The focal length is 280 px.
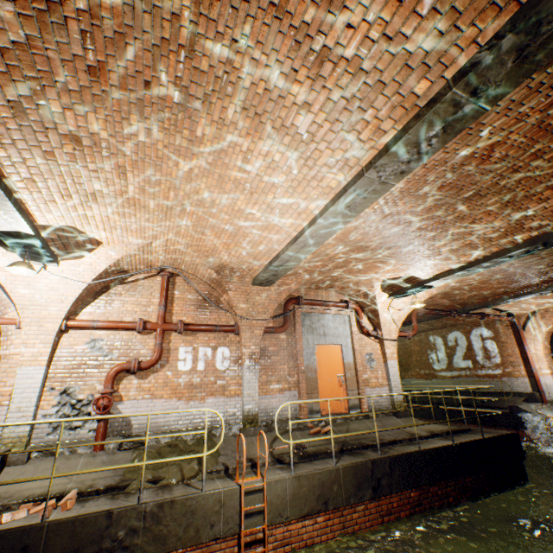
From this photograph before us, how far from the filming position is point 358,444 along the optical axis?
7.16 metres

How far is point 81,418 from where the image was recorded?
450cm

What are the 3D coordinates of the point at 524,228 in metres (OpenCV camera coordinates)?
(5.23, -1.01, 5.82)

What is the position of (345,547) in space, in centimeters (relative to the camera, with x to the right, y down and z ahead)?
(135, 531, 542)

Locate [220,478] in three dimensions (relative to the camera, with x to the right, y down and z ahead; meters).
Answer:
(-1.10, 3.96, 5.43)

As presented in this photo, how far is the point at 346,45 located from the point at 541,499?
17313 mm

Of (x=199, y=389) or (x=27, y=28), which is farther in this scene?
(x=199, y=389)

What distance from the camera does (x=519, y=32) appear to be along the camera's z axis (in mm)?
2207

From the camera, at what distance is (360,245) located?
671 cm

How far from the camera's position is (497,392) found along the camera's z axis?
14.8 meters

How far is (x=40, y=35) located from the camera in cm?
239

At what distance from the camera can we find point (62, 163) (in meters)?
3.71

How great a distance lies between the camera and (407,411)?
9.43m

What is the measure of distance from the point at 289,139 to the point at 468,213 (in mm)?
4271

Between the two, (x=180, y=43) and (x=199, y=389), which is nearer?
(x=180, y=43)

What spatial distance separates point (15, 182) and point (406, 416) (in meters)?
11.4

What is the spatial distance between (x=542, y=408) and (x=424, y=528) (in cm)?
1044

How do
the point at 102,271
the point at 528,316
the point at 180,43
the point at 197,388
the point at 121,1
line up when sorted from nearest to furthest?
the point at 121,1, the point at 180,43, the point at 102,271, the point at 197,388, the point at 528,316

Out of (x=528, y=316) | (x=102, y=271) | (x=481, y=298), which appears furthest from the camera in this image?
(x=528, y=316)

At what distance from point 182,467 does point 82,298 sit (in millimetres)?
4537

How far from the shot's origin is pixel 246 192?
15.0ft

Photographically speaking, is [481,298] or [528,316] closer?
[481,298]

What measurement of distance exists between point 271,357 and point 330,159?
20.6 feet
